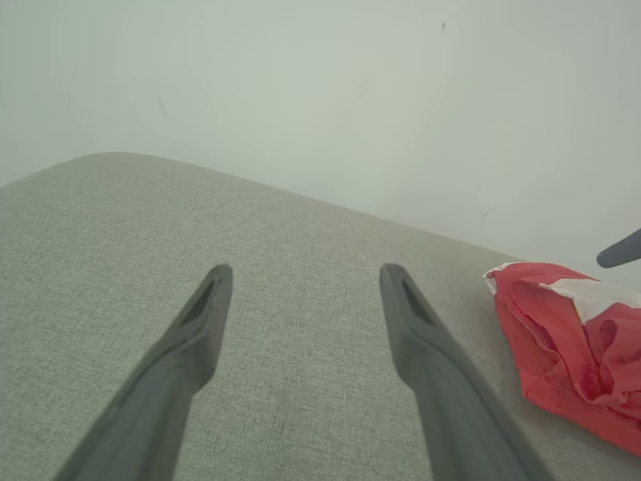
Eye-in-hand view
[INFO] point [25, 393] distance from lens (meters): 0.17
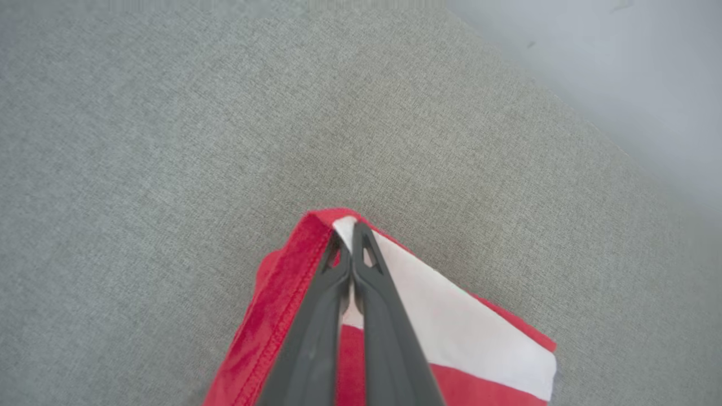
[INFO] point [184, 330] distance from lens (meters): 0.16
